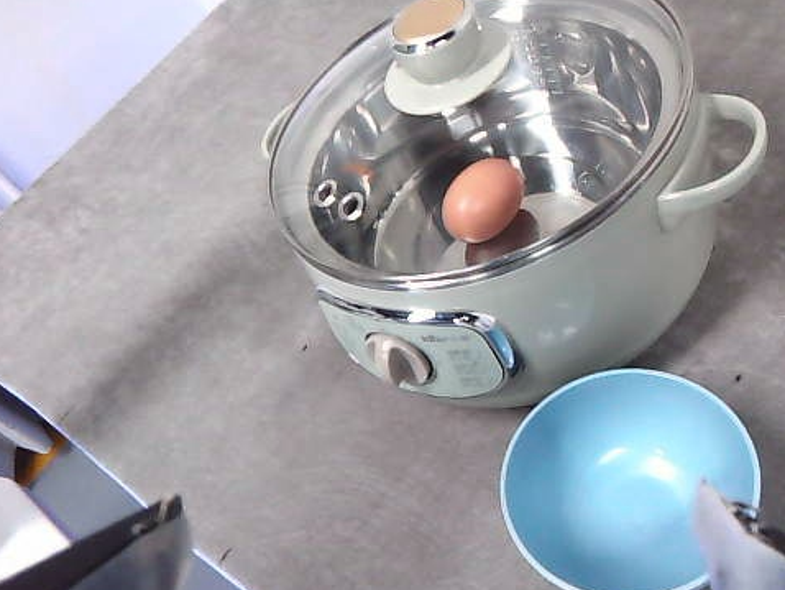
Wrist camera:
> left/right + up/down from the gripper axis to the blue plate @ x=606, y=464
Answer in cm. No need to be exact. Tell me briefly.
It's 9 cm right and 12 cm down.
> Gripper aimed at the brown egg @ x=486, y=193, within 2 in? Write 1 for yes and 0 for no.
1
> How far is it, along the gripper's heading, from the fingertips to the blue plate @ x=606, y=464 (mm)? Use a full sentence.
Depth-wise, along the approach, the blue plate @ x=606, y=464 lies in front of the fingers by 243 mm.
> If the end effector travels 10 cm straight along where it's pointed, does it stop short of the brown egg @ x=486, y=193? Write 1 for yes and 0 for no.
1
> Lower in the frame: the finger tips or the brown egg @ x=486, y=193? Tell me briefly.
The finger tips are lower in the frame.
